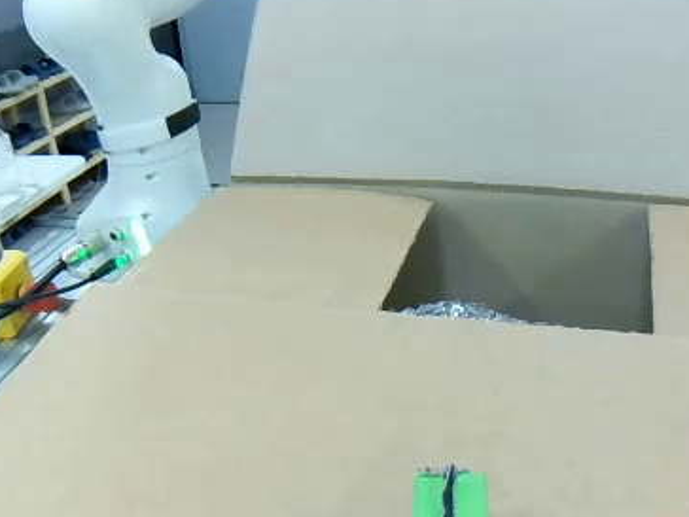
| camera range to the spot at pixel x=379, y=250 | 11.6 inches. |
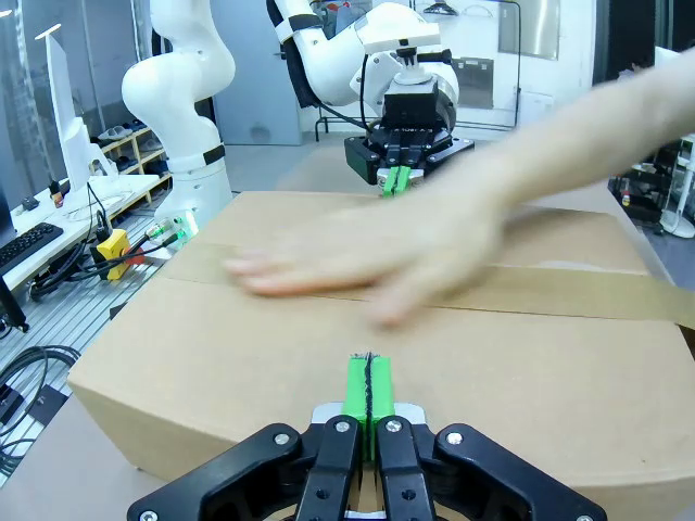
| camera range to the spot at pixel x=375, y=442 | 4.1 inches. |
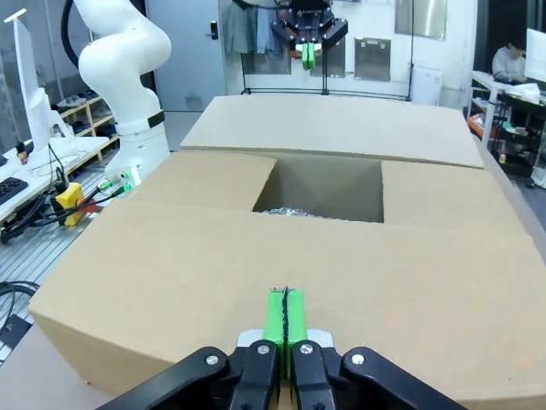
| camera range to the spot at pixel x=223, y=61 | 141.3 inches. |
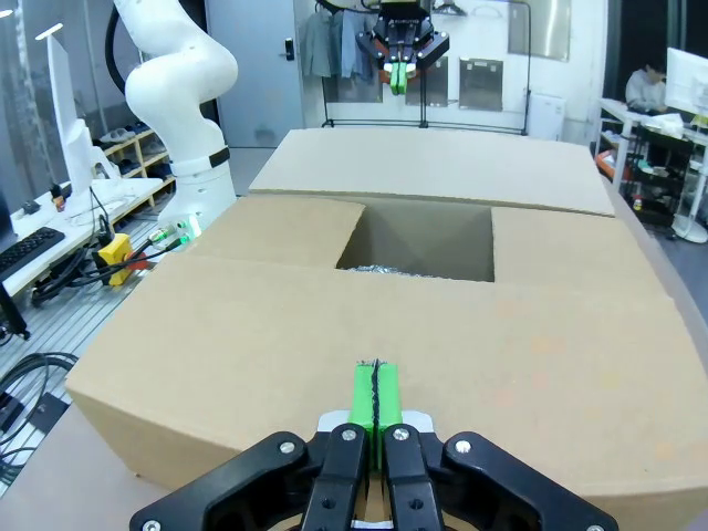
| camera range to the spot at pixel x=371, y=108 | 157.8 inches. |
